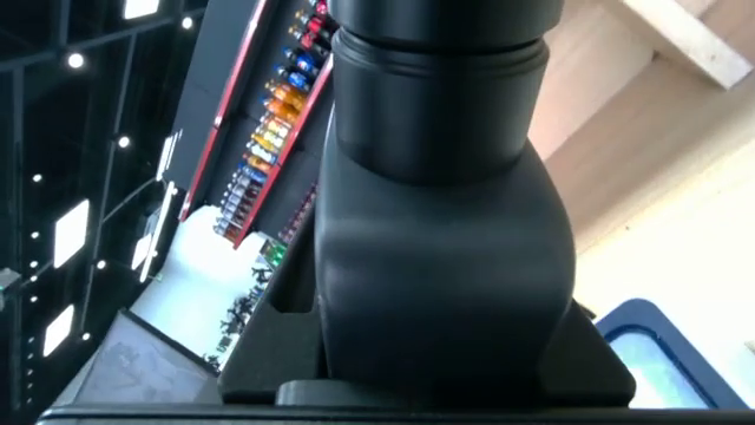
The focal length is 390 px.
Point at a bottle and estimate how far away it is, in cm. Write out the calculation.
Pixel: (284, 111)
Opposite edges: (263, 98), (296, 118)
Span in the image = sqrt((296 - 263)^2 + (118 - 98)^2) = 39 px
True span ≈ 19.6 cm
Depth = focal length * true span / span in the image = 390 * 19.6 / 39 = 196.0 cm
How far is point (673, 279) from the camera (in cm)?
25.6
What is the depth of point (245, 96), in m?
2.104
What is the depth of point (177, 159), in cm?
241.2
